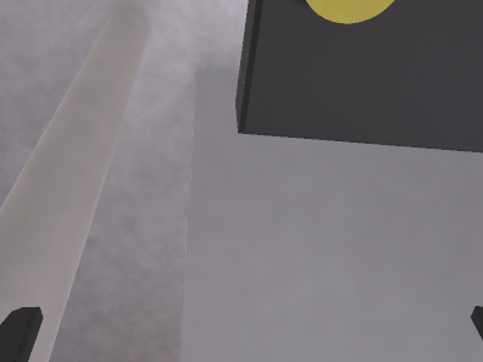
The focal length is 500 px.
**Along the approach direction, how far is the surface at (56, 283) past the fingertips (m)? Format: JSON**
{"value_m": 0.214}

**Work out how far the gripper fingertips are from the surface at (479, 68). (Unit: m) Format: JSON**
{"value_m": 0.117}

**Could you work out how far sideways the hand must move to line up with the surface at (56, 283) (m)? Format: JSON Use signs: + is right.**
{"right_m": -0.144}

